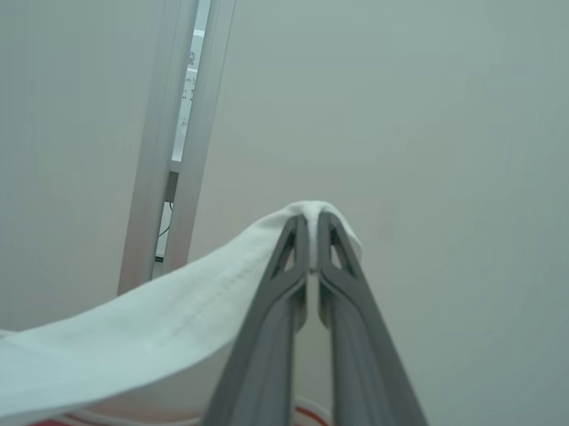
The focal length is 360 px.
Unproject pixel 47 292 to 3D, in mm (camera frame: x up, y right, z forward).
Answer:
(-107, -318, 491)

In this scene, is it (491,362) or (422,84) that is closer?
(422,84)

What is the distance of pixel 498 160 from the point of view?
18.05 inches

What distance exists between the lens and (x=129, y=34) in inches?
17.96

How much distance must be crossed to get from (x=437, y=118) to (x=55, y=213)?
52.1 centimetres

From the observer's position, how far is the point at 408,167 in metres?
0.468

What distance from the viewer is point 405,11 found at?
1.440 feet

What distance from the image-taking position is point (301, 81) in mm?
459

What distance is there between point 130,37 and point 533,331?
67.7 centimetres

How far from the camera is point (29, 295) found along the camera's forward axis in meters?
0.491

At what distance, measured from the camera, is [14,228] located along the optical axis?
1.587ft

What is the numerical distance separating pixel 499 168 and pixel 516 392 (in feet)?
1.054

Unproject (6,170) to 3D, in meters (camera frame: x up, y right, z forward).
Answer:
(0.057, -0.367, 0.477)

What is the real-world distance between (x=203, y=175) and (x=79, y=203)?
0.169 metres

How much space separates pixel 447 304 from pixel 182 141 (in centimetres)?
42.1

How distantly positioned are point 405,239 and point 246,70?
30.8cm

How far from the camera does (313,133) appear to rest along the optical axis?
0.468 meters

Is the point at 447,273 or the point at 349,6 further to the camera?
the point at 447,273

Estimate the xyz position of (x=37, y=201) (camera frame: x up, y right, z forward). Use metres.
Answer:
(0.016, -0.326, 0.481)

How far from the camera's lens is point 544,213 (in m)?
0.465

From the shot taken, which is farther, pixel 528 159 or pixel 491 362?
pixel 491 362
